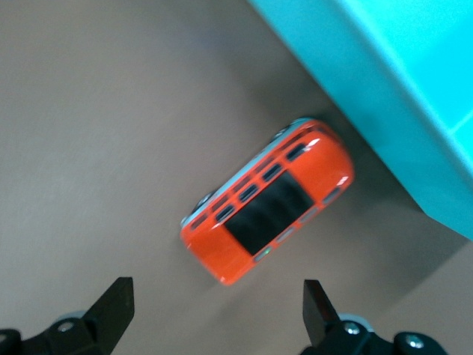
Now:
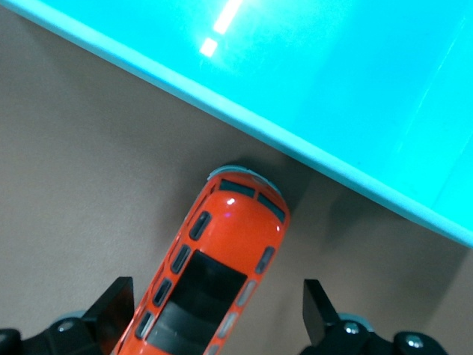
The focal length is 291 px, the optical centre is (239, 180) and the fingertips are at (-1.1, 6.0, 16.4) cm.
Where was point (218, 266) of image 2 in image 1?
[299, 187]
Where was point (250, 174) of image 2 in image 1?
[331, 128]
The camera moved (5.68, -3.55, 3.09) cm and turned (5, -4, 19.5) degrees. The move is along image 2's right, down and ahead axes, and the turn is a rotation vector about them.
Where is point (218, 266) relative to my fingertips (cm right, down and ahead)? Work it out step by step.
In image 1: (299, 187)
Lens distortion: small
With the camera's turn undone = (299, 187) rotated by (-5, 4, -19.5) degrees = (324, 188)
Parallax in x = 324 - 218 = 106 px
Pixels from centre = 324 - 239 = 85 px
Depth = (focal length * move right - pixels from centre * move ahead) / parallax = (291 * 5.68 - 85 * 3.09) / 106 = (1652.88 - 262.65) / 106 = 1390.23 / 106 = 13.1 cm
Right of the camera = (x - centre x) * depth / focal length = (218 - 239) * 13.1 / 291 = -0.9 cm
Down from the camera = (y - centre y) * depth / focal length = (266 - 180) * 13.1 / 291 = 3.9 cm
Offset = (right, down, depth) - fingertips = (-0.9, 3.9, 13.1) - (-1.1, 6.0, 16.4) = (0.2, -2.1, -3.3) cm
Between the fingers? no
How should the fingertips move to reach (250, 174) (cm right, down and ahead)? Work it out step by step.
In image 1: (331, 128)
Lens distortion: small
With the camera's turn undone = (331, 128) rotated by (-5, 4, -19.5) degrees = (333, 121)
Parallax in x = 333 - 250 = 83 px
Pixels from centre = 333 - 239 = 94 px
Depth = (focal length * move right - pixels from centre * move ahead) / parallax = (291 * 5.68 - 94 * 3.09) / 83 = (1652.88 - 290.46) / 83 = 1362.42 / 83 = 16.4 cm
Right of the camera = (x - centre x) * depth / focal length = (250 - 239) * 16.4 / 291 = 0.6 cm
Down from the camera = (y - centre y) * depth / focal length = (174 - 180) * 16.4 / 291 = -0.3 cm
Offset = (right, down, depth) - fingertips = (0.6, -0.3, 16.4) - (-1.1, 6.0, 16.4) = (1.7, -6.3, 0.0) cm
Between the fingers? no
